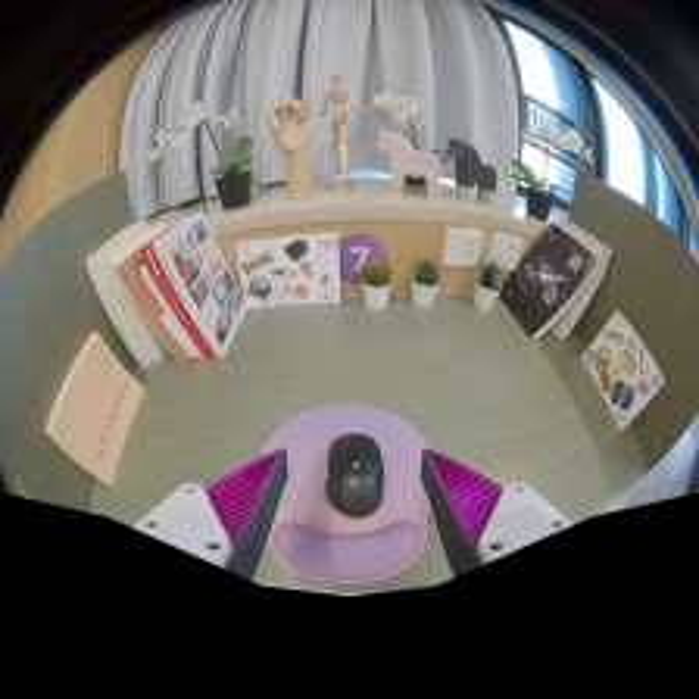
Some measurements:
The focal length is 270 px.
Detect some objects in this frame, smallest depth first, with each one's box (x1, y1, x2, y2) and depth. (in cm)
- purple mouse pad: [262, 406, 431, 584], 24.5 cm
- black computer mouse: [325, 434, 384, 518], 26.2 cm
- book: [115, 247, 193, 362], 31.6 cm
- book: [137, 265, 200, 359], 34.7 cm
- book: [140, 212, 243, 359], 37.3 cm
- wooden hand model: [268, 94, 315, 200], 37.9 cm
- white potted orchid: [147, 100, 253, 209], 45.2 cm
- book: [502, 225, 596, 337], 46.8 cm
- pink horse figurine: [378, 131, 440, 197], 47.5 cm
- small potted succulent: [362, 262, 393, 309], 52.8 cm
- small potted succulent: [412, 259, 440, 309], 53.9 cm
- sticker sheet: [237, 234, 340, 309], 54.0 cm
- small potted succulent: [474, 259, 502, 312], 55.3 cm

